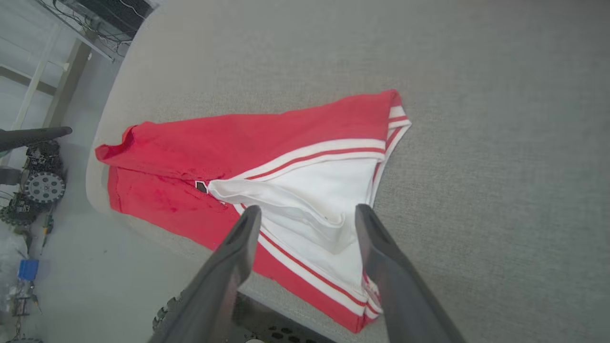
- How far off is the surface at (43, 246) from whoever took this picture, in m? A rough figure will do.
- 1.49 m.
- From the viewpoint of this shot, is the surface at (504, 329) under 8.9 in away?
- Yes.
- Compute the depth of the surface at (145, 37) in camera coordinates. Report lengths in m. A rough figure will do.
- 0.50 m.
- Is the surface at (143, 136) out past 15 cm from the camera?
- Yes.
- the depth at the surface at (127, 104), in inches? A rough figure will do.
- 18 in.
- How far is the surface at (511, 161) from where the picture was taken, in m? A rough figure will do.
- 0.14 m.
